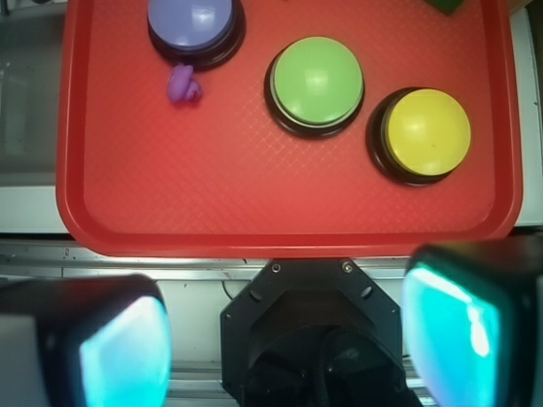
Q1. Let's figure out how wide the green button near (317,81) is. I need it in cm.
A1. About 7.2 cm

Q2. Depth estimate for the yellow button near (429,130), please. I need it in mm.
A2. About 253 mm

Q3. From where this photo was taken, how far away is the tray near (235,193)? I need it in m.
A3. About 0.281 m

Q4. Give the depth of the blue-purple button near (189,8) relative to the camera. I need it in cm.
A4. About 25.4 cm

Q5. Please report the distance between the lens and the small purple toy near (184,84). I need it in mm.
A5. About 260 mm

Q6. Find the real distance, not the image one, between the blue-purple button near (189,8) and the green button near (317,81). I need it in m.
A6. About 0.120 m

